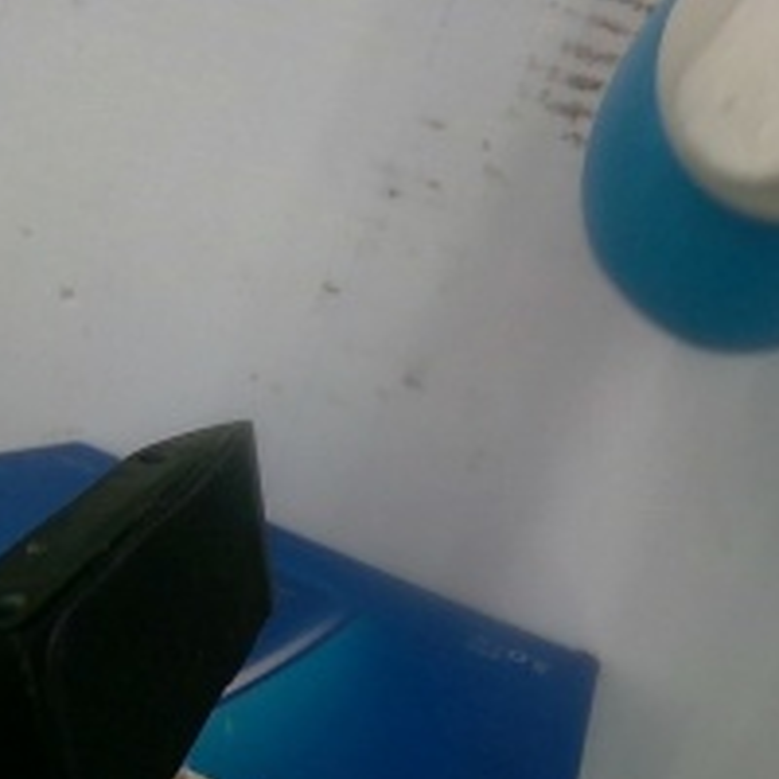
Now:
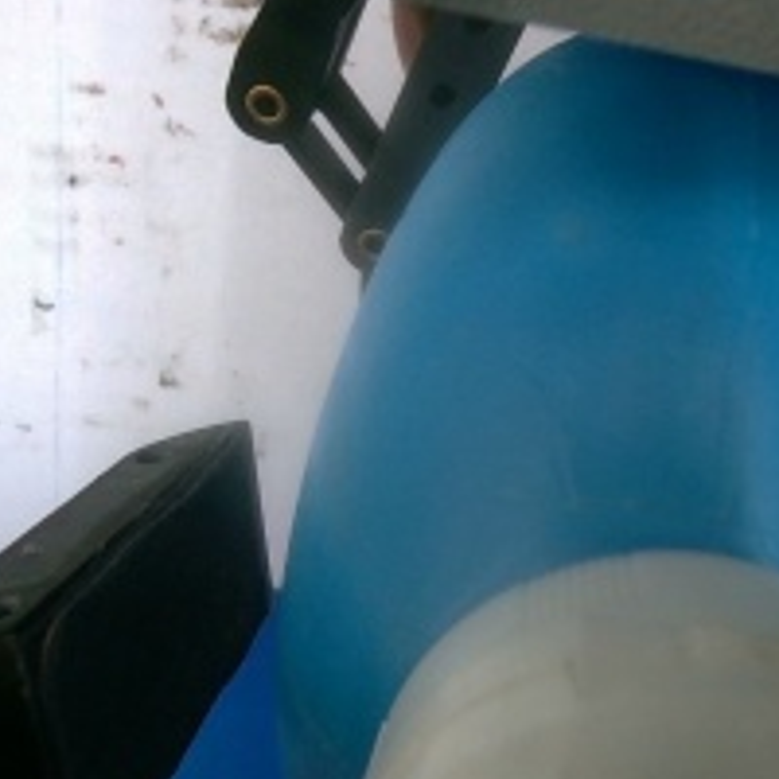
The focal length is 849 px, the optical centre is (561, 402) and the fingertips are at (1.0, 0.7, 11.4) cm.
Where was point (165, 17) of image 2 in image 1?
[514, 82]
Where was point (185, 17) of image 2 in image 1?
[530, 85]
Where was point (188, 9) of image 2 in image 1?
[535, 80]
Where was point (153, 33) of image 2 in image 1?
[501, 92]
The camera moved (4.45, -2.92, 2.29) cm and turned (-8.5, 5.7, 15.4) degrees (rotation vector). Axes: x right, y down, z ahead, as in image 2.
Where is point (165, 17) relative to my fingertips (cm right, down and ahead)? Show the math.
In image 1: (514, 82)
Lens distortion: small
Corrected for the turn = (514, 82) rotated by (8.5, -5.7, -15.4) degrees = (314, -38)
Parallax in x = 314 - 165 = 149 px
Pixels from centre = 314 - 561 = -247 px
Depth = (focal length × move right - pixels from centre × move ahead) / parallax = (849 × 4.45 - (-247) × 2.29) / 149 = (3778.05 - (-565.63)) / 149 = 4343.68 / 149 = 29.2 cm
Right of the camera ≈ -13.8 cm
Down from the camera ≈ -13.4 cm
Offset = (right, down, depth) - fingertips = (-13.8, -13.4, 29.2) - (1.0, 0.7, 11.4) = (-14.8, -14.1, 17.8) cm
Would closing now pinch that exact spot? no
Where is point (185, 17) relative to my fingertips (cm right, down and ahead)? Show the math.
In image 1: (530, 85)
Lens distortion: small
Corrected for the turn = (530, 85) rotated by (8.5, -5.7, -15.4) degrees = (332, -39)
Parallax in x = 332 - 185 = 147 px
Pixels from centre = 332 - 561 = -229 px
Depth = (focal length × move right - pixels from centre × move ahead) / parallax = (849 × 4.45 - (-229) × 2.29) / 147 = (3778.05 - (-524.41)) / 147 = 4302.46 / 147 = 29.3 cm
Right of the camera ≈ -13.1 cm
Down from the camera ≈ -13.4 cm
Offset = (right, down, depth) - fingertips = (-13.1, -13.4, 29.3) - (1.0, 0.7, 11.4) = (-14.1, -14.1, 17.9) cm
Would closing now pinch that exact spot? no
